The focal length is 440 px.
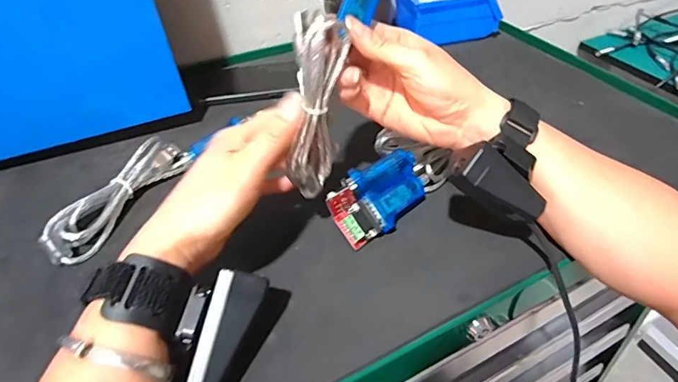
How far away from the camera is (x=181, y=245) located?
267 millimetres

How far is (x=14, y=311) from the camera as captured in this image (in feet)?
1.108

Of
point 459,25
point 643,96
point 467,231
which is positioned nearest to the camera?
point 467,231

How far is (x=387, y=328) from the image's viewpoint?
323mm

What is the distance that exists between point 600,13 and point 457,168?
846 millimetres

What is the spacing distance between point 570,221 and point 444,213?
0.335 feet

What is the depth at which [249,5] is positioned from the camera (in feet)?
1.950

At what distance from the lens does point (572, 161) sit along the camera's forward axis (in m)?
0.322

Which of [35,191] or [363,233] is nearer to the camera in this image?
[363,233]

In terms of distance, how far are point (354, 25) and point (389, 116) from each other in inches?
3.15

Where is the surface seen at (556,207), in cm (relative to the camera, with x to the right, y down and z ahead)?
(16.2, 1.2, 32.3)

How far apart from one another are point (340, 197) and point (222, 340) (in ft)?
0.485

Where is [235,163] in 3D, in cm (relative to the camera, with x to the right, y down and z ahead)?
(-6.3, -1.7, 27.7)

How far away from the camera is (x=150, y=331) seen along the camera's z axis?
0.244 m

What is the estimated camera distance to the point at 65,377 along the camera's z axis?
0.227 metres

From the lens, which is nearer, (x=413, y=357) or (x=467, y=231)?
(x=413, y=357)

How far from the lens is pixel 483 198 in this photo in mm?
303

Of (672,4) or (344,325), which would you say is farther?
(672,4)

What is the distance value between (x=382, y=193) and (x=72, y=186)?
0.303m

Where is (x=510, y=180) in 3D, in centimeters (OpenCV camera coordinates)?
(11.9, -0.8, 29.9)

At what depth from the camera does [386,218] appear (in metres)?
0.366

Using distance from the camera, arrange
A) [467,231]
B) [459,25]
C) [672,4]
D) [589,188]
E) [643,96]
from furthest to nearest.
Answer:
[672,4]
[459,25]
[643,96]
[467,231]
[589,188]

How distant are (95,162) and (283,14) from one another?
1.034ft
